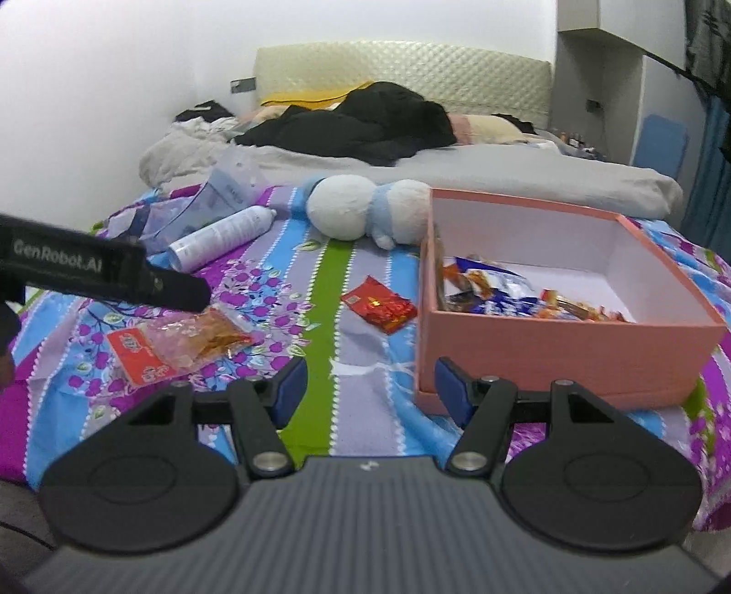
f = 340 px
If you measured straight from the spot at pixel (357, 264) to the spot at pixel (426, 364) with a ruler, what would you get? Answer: 28.3 centimeters.
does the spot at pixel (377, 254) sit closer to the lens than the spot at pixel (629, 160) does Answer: Yep.
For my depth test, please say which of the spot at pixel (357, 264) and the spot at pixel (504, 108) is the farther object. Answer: The spot at pixel (504, 108).
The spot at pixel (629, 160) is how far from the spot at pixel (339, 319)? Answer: 205.4 centimeters.
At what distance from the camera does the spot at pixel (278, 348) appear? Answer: 36.4 centimeters.
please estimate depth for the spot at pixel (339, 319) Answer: 41.1 centimeters.
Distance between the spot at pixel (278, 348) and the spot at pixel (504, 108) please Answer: 199.4 centimeters.
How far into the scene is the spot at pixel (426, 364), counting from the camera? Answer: 26.6 centimeters.
